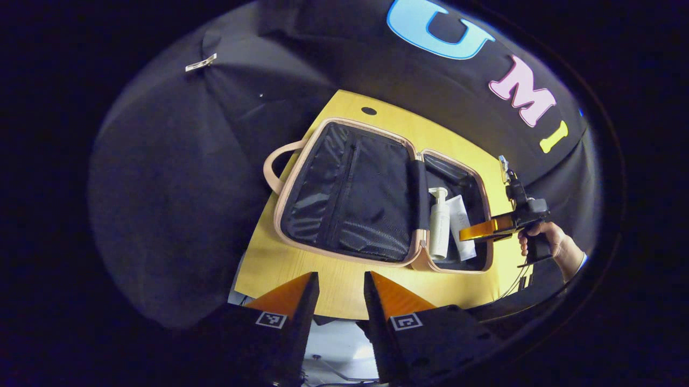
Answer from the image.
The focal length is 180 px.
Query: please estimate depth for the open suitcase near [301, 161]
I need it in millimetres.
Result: 306 mm
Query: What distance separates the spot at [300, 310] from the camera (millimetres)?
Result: 78 mm
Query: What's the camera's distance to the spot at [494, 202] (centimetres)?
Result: 49.8 cm
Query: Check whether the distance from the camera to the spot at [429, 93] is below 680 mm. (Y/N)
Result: Y
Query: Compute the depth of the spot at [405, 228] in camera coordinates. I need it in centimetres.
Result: 30.1 cm
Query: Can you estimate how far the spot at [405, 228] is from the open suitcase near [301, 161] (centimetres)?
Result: 23.3 cm
